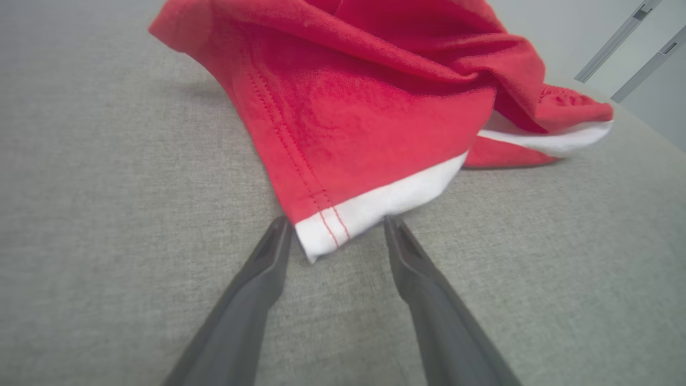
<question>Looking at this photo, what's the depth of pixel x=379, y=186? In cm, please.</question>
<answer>Maybe 11 cm.</answer>
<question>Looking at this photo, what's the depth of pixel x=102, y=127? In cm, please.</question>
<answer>Maybe 11 cm.</answer>
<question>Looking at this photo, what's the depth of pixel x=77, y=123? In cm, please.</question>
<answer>Maybe 11 cm.</answer>
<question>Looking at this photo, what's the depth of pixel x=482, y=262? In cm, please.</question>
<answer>Maybe 12 cm.</answer>
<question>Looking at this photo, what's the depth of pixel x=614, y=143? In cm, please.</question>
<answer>Maybe 25 cm.</answer>
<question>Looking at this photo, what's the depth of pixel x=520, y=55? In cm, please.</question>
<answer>Maybe 13 cm.</answer>
